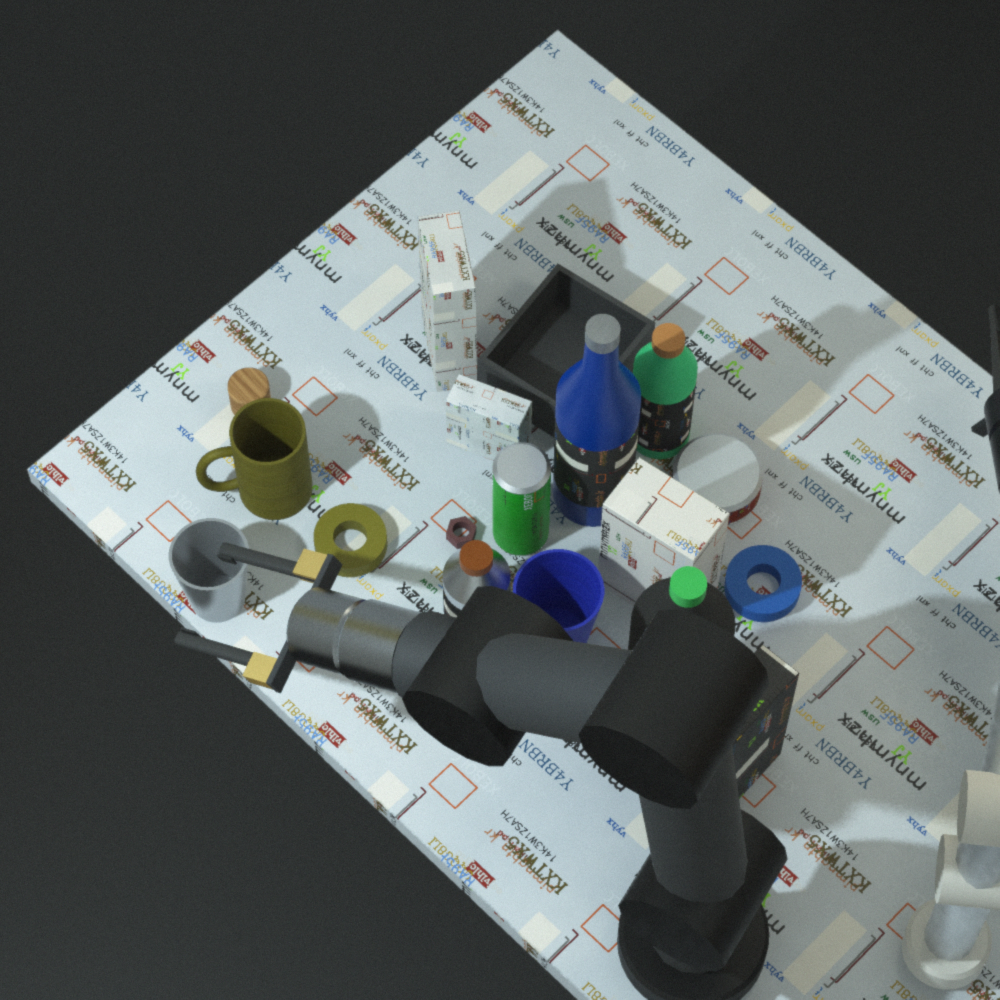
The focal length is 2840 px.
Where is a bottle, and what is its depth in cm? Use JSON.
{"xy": [594, 425], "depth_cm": 251.1}
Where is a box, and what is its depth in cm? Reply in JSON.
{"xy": [485, 418], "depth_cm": 264.5}
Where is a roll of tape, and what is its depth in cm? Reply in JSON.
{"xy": [352, 521], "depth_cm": 266.4}
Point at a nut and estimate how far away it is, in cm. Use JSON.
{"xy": [457, 525], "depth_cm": 267.4}
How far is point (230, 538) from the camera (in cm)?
259.5
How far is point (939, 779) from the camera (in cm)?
256.4
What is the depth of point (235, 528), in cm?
257.6
